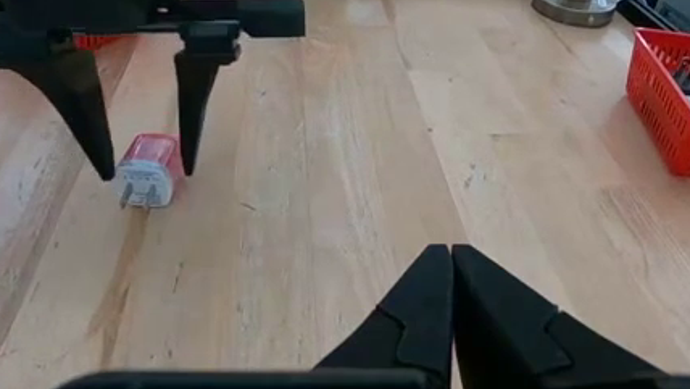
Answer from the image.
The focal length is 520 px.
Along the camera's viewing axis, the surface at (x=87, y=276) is 0.284 metres out.
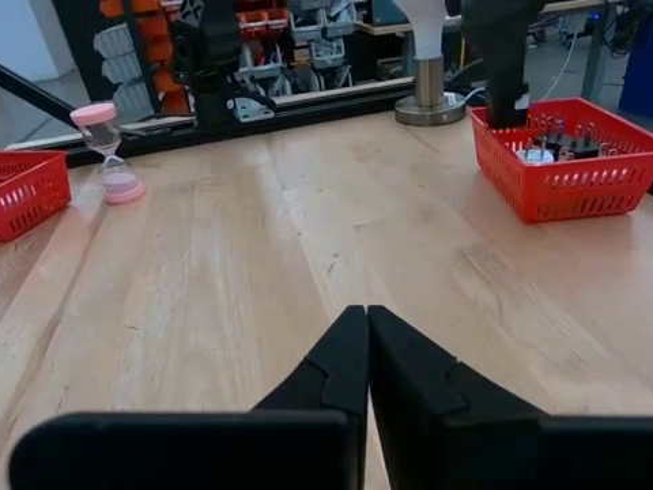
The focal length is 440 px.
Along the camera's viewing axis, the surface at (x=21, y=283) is 0.365 metres out.
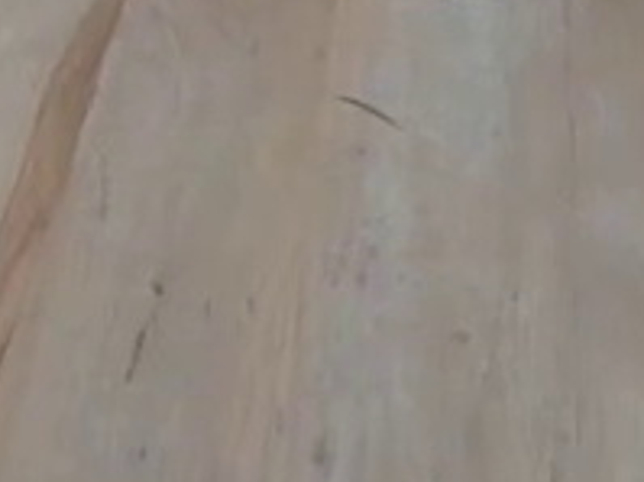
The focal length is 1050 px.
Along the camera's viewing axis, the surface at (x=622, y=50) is 0.210 metres out.
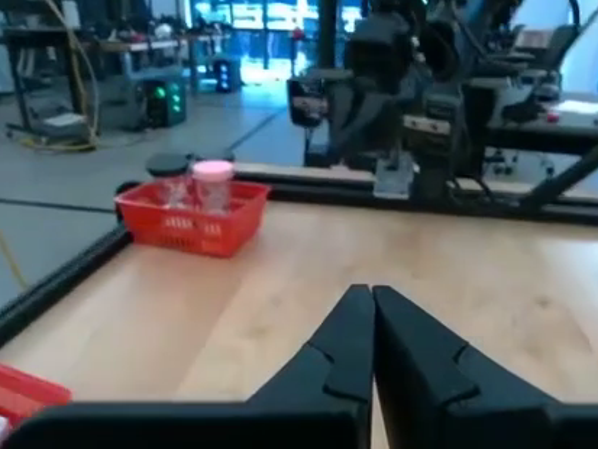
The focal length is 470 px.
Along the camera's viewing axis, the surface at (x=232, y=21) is 4.759 metres out.
